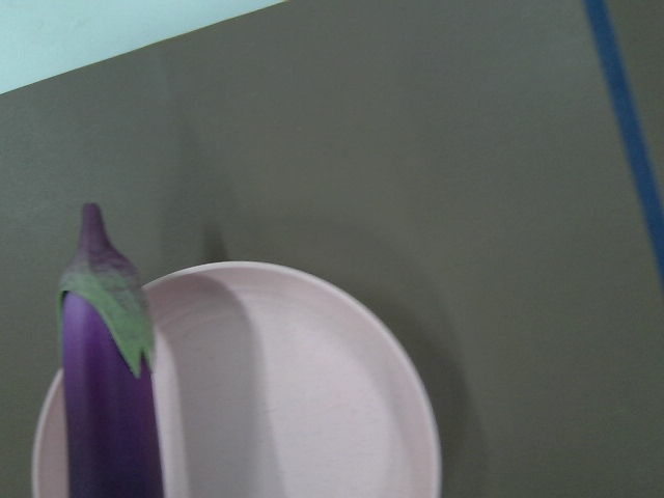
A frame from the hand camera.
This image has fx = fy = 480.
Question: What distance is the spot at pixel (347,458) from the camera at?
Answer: Roughly 9.6 inches.

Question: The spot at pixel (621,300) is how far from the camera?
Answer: Roughly 9.4 inches.

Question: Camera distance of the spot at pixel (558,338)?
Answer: Roughly 9.5 inches.

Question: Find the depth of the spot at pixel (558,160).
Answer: Roughly 9.6 inches.

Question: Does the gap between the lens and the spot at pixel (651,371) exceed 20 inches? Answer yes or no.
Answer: No.

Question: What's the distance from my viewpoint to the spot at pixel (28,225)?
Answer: Roughly 10.6 inches.

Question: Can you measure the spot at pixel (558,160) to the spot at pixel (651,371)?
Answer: Roughly 4.5 inches.

